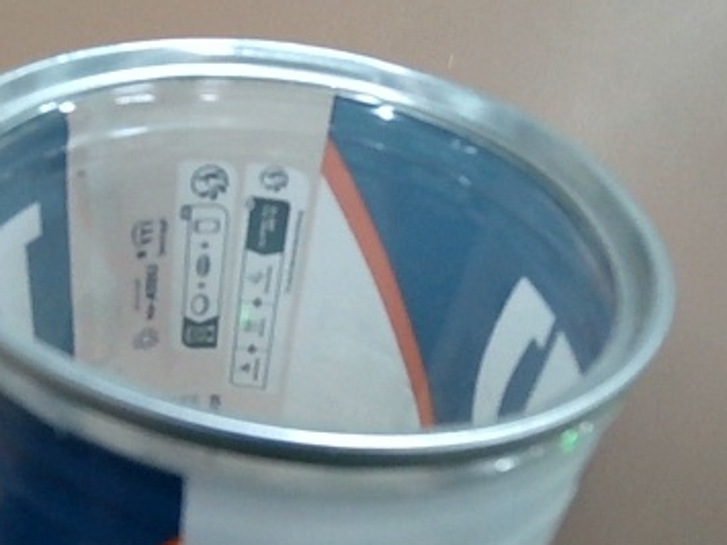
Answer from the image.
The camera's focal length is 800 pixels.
1. Is the point at 652,11 nearer the camera than the point at 670,195, or is it the reverse?
the point at 670,195
2. Depth of the tennis-ball can located at 275,435 from the viewer? Use inches.
2.8 inches
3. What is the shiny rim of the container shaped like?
The rim is round, and looks oval from this angle.
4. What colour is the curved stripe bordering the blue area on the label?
The curved stripe is orange.
5. Which one is more distant from the lens: the point at 48,382 or the point at 670,156?
the point at 670,156
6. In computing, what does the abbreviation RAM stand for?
Random-access memory
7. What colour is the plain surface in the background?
The background surface is brown.
